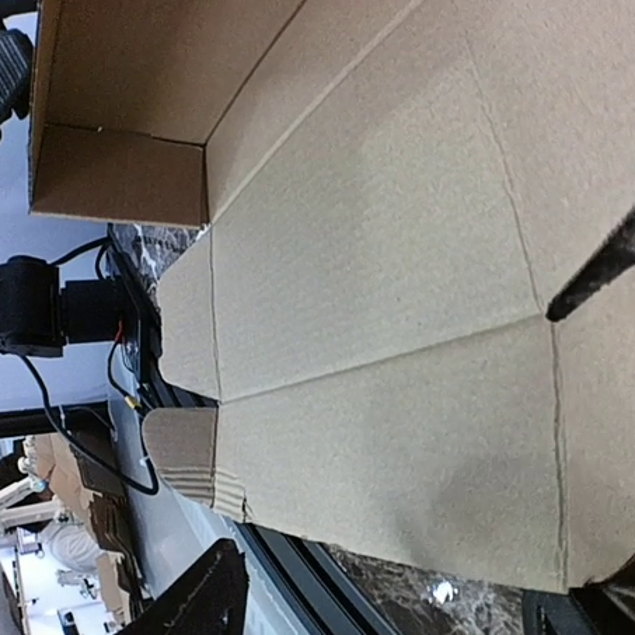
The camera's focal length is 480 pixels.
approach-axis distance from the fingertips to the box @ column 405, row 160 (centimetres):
6.0
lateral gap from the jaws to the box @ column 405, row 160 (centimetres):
right: 0.5
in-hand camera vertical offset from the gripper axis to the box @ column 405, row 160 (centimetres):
up: 7.4
